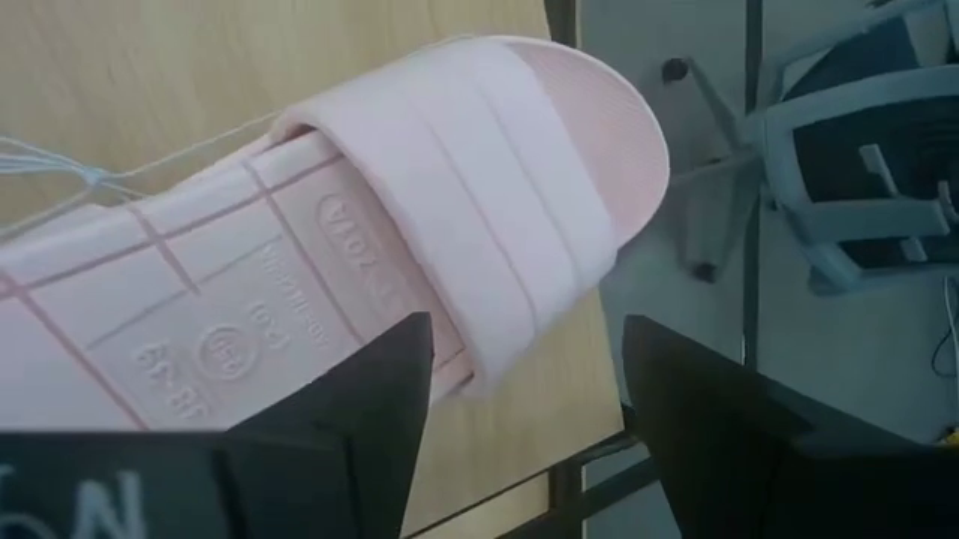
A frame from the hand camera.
<question>Along the gripper's own up/down axis, how far is the wide strap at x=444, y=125 from the gripper's pointing line?</question>
<answer>Up by 4.6 cm</answer>
<question>how far do the fingers have to go forward to get to the pink slide</question>
<answer>3.7 cm</answer>
<question>Alignment to the pink slide, two components please: lateral and vertical.</question>
<answer>Left by 2.0 cm, up by 2.8 cm</answer>
<question>Based on this wrist cam shot, is the wide strap left of where the TCP is now? Yes or no?</question>
<answer>Yes</answer>
<question>What is the depth value of the wide strap?</question>
<answer>13.6 cm</answer>
